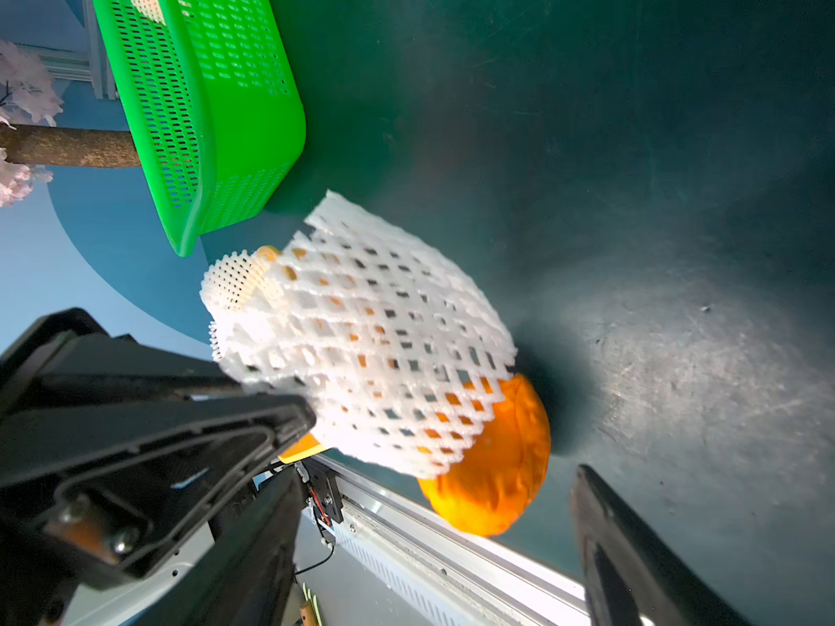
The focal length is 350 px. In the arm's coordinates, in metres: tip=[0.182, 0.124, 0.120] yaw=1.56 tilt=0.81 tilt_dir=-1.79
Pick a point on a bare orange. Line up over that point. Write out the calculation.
Bare orange: pixel (494, 472)
Going straight down, the gripper lands at: (601, 350)
Gap right in the image ≈ -0.017 m
Gap up in the image ≈ -0.042 m
Image right, in the arm's axes = (cos(yaw), sin(yaw)) = (cos(1.56), sin(1.56)) = (0.011, 1.000)
Image up, in the arm's axes = (-sin(yaw), cos(yaw)) = (-1.000, 0.011)
Move = gap right × image right + gap up × image up = -0.017 × (0.011, 1.000) + (-0.042) × (-1.000, 0.011) = (0.042, -0.017) m
New position = tip + move = (0.182, 0.124) + (0.042, -0.017) = (0.224, 0.107) m
Length of the move = √(0.042² + (-0.017)²) = 0.045 m
Lined up already (within 0.02 m)? 0.045 ≥ 0.02, so no
